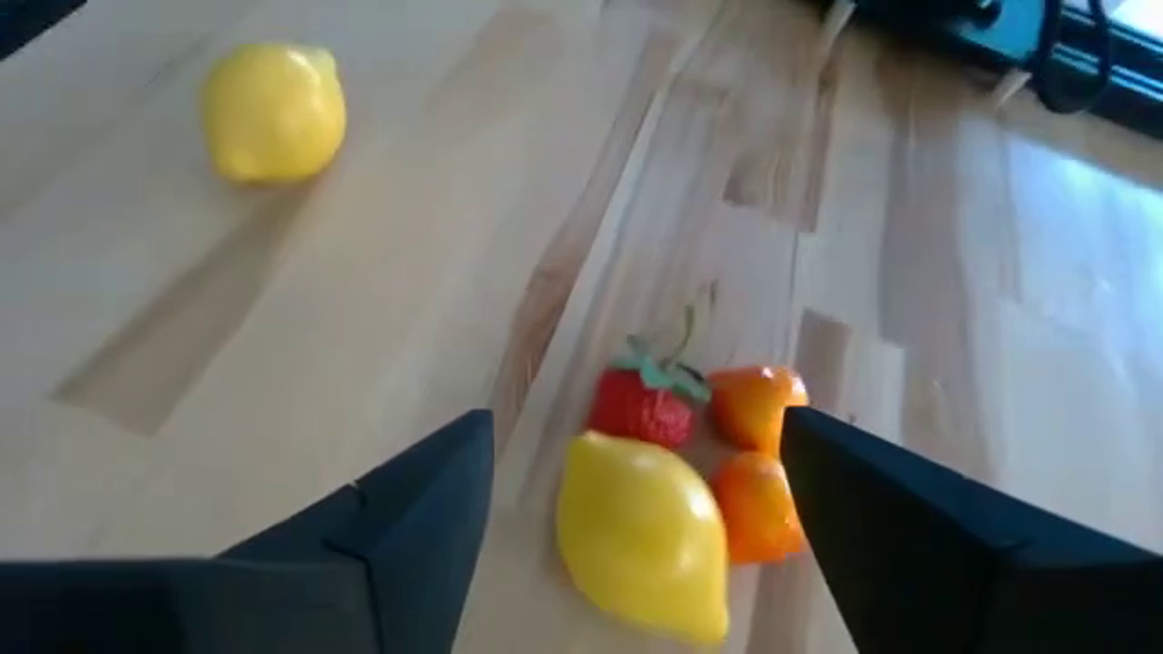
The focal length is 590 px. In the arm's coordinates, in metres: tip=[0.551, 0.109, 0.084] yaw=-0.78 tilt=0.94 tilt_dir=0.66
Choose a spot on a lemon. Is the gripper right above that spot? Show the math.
Lemon: pixel (640, 524)
Spot straight below the gripper: (602, 498)
Error right in the image ≈ 0.010 m
Error up in the image ≈ -0.006 m
Image right, in the arm's axes = (cos(yaw), sin(yaw)) = (cos(-0.78), sin(-0.78)) = (0.711, -0.703)
Image up, in the arm's axes = (-sin(yaw), cos(yaw)) = (0.703, 0.711)
Move = error right × image right + error up × image up = 0.010 × (0.711, -0.703) + (-0.006) × (0.703, 0.711) = (0.003, -0.011) m
New position = tip + move = (0.551, 0.109) + (0.003, -0.011) = (0.554, 0.098) m
Length of the move = √(0.003² + (-0.011)²) = 0.011 m
Lined up (within 0.02 m)? 0.011 < 0.02, so yes
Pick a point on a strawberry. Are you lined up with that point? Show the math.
Strawberry: pixel (642, 402)
Spot straight below the gripper: (602, 498)
Error right in the image ≈ 0.014 m
Error up in the image ≈ 0.030 m
Image right, in the arm's axes = (cos(yaw), sin(yaw)) = (cos(-0.78), sin(-0.78)) = (0.711, -0.703)
Image up, in the arm's axes = (-sin(yaw), cos(yaw)) = (0.703, 0.711)
Move = error right × image right + error up × image up = 0.014 × (0.711, -0.703) + 0.030 × (0.703, 0.711) = (0.031, 0.011) m
New position = tip + move = (0.551, 0.109) + (0.031, 0.011) = (0.582, 0.120) m
Length of the move = √(0.031² + 0.011²) = 0.033 m
Lined up (within 0.02 m)? 0.033 ≥ 0.02, so no
